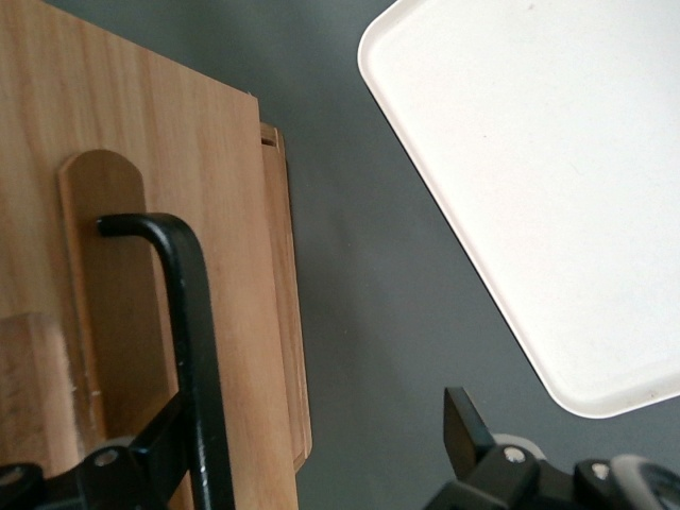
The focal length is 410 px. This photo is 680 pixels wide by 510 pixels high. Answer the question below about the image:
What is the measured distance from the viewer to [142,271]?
156 millimetres

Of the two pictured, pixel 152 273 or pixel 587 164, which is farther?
pixel 587 164

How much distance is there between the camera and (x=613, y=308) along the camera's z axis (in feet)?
1.056

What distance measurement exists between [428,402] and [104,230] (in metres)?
0.333

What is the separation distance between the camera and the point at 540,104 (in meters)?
0.323

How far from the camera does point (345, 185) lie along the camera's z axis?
39.2 cm

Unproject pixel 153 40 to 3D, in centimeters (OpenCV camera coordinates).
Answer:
(-21.4, -23.9, 45.2)

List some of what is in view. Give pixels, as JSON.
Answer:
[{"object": "black wire handle", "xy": [189, 318]}]

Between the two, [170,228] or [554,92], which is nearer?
[170,228]

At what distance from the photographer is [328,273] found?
41.1 centimetres

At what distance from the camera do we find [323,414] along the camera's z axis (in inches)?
17.11

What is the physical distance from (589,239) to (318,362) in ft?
0.905

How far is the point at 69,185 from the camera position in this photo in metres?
0.134

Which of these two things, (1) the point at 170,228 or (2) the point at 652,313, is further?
(2) the point at 652,313

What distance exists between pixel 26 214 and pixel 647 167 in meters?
0.373

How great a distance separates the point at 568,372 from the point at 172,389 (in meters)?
0.314

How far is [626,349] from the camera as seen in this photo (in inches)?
12.67

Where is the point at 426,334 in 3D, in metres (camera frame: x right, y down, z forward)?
(0.076, 0.074, 0.382)
